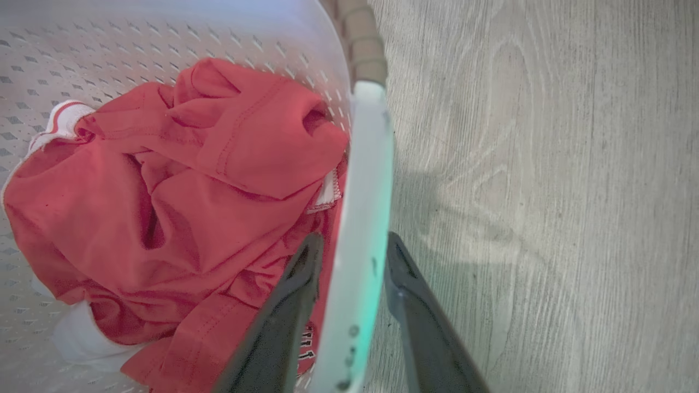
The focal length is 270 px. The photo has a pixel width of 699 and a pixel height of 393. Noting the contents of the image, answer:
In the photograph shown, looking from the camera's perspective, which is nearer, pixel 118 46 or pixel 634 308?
pixel 118 46

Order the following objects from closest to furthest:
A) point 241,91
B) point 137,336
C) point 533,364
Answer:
point 241,91 → point 137,336 → point 533,364

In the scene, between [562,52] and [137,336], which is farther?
[562,52]

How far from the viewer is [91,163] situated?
7.30 inches

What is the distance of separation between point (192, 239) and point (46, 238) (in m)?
0.13

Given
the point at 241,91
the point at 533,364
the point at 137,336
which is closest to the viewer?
the point at 241,91

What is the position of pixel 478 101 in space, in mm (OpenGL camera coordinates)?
(109, 78, -224)

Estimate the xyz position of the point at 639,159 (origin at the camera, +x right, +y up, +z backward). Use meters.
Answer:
(0.232, 0.028, -0.204)

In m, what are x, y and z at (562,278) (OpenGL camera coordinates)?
(0.165, -0.065, -0.203)

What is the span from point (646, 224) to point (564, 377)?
0.13 m

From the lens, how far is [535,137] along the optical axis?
0.707ft

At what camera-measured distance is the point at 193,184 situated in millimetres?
148

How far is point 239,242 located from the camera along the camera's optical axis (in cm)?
14.9

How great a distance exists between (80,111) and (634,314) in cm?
43.6

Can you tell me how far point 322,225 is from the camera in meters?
0.16

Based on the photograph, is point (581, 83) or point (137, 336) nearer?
point (137, 336)

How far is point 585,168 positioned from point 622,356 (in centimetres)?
14.6

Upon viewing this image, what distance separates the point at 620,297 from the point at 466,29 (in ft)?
0.81

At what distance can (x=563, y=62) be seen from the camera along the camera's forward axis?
0.716 feet

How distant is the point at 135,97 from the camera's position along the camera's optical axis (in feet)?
0.54

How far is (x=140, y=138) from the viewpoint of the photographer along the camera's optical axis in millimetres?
155

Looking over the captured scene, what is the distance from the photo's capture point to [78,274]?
18.5 centimetres

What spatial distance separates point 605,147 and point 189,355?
336 mm
